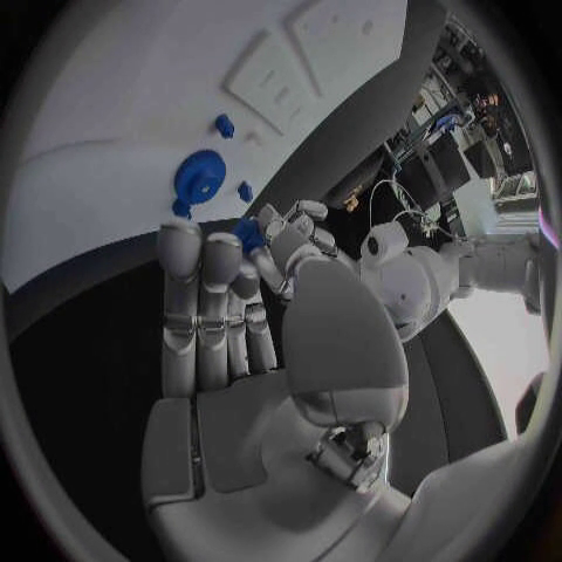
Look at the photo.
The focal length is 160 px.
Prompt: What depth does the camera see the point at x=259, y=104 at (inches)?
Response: 4.5 in from the camera.

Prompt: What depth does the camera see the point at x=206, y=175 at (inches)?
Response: 5.5 in from the camera.

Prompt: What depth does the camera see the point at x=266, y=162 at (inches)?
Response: 8.5 in from the camera.

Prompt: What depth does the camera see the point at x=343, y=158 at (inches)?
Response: 14.9 in from the camera.

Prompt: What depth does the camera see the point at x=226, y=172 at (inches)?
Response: 7.2 in from the camera.

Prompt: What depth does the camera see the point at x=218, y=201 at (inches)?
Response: 8.9 in from the camera.

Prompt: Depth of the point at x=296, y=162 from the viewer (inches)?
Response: Around 10.7 in.

